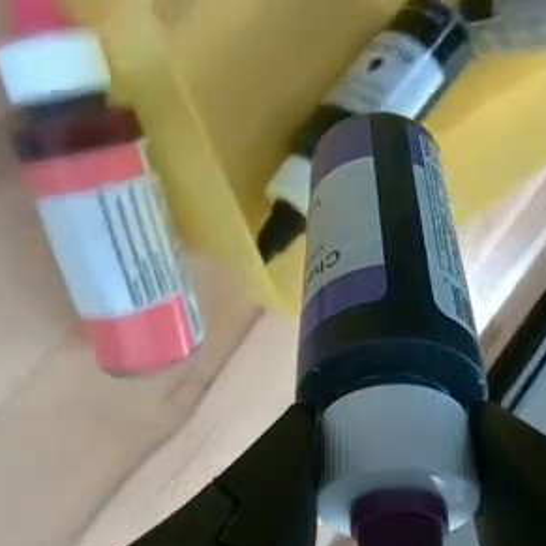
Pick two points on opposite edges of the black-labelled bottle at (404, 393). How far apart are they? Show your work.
Real size ≈ 3.2 cm
Edges: (299, 393), (485, 393)
Size in pixels = 485 − 299 = 186 px
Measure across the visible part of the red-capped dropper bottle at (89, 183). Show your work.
Real size ≈ 3.1 cm
Edges: (39, 201), (147, 163)
Size in pixels = √((147 − 39)² + (201 − 163)²) = 114 px
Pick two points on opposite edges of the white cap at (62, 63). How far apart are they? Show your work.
Real size ≈ 2.7 cm
Edges: (0, 76), (103, 55)
Size in pixels = √((103 − 0)² + (76 − 55)²) = 105 px
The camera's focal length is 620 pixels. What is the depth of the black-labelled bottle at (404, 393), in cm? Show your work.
Depth = focal length × real size ÷ size in pixels = 620 × 3.2 ÷ 186 = 10.7 cm
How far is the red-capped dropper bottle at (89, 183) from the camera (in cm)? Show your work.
Depth = focal length × real size ÷ size in pixels = 620 × 3.1 ÷ 114 = 16.9 cm
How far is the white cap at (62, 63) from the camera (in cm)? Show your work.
Depth = focal length × real size ÷ size in pixels = 620 × 2.7 ÷ 105 = 15.9 cm
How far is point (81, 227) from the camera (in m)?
0.168
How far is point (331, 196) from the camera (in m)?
0.136
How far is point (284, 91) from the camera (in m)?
0.227
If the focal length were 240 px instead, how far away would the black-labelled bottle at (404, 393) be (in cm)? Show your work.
Depth = focal length × real size ÷ size in pixels = 240 × 3.2 ÷ 186 = 4.1 cm
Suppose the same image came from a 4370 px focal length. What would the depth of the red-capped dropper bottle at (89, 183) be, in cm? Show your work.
Depth = focal length × real size ÷ size in pixels = 4370 × 3.1 ÷ 114 = 118.8 cm
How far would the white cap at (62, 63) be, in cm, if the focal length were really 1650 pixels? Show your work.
Depth = focal length × real size ÷ size in pixels = 1650 × 2.7 ÷ 105 = 42.4 cm
